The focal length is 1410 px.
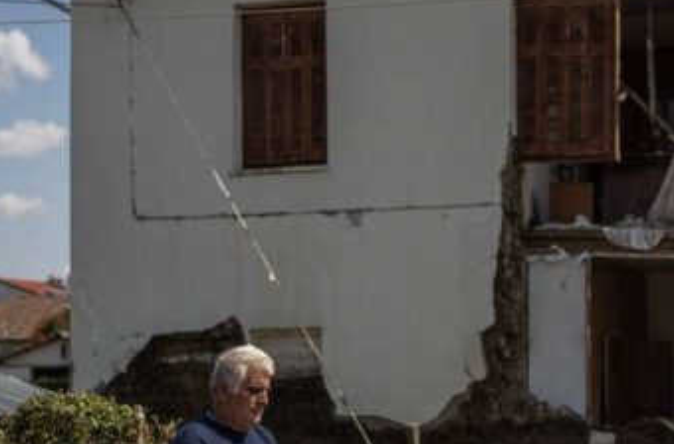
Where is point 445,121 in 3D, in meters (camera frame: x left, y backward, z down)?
(-1.40, -18.39, -1.29)

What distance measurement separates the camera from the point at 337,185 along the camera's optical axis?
62.0ft

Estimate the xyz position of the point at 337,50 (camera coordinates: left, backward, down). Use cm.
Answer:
(-2, -1906, -226)

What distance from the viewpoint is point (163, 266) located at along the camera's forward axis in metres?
19.7

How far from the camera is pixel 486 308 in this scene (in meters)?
18.0

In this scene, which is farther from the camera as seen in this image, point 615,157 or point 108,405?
point 615,157

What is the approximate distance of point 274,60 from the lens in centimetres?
1943

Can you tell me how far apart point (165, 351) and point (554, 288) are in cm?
548

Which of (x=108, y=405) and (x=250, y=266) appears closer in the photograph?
(x=108, y=405)

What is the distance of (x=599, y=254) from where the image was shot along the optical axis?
17.8 metres

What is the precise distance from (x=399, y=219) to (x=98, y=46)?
5139 mm

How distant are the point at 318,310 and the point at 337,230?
1.08 m

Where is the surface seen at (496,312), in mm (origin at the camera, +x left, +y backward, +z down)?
(-2031, -17907, 1145)

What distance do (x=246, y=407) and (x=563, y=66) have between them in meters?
12.9

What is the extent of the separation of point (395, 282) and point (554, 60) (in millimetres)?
3488

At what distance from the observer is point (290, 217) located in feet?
62.5

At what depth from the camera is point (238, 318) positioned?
1925 cm

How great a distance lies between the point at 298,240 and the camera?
19.0 meters

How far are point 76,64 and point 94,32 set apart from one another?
0.51 metres

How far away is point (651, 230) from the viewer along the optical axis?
17.6 meters
